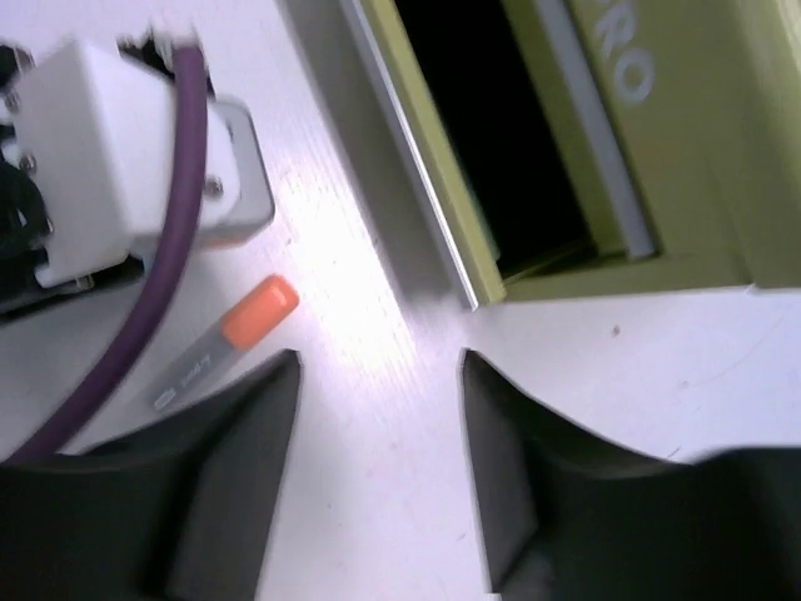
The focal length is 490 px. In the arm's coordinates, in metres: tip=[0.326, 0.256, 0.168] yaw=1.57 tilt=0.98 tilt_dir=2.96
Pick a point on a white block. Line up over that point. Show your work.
White block: pixel (114, 139)
Where the gripper would land: (322, 351)
Error right in the image ≈ -0.072 m
Error up in the image ≈ 0.056 m
Image right, in the arm's axes = (cos(yaw), sin(yaw)) = (cos(1.57), sin(1.57)) = (0.001, 1.000)
Image up, in the arm's axes = (-sin(yaw), cos(yaw)) = (-1.000, 0.001)
Move = error right × image right + error up × image up = -0.072 × (0.001, 1.000) + 0.056 × (-1.000, 0.001) = (-0.056, -0.072) m
Goal = tip + move = (0.326, 0.256) + (-0.056, -0.072) = (0.270, 0.184) m
Length of the move = √((-0.056)² + (-0.072)²) = 0.091 m
Lined up to begin with (within 0.02 m)? 0.091 ≥ 0.02, so no
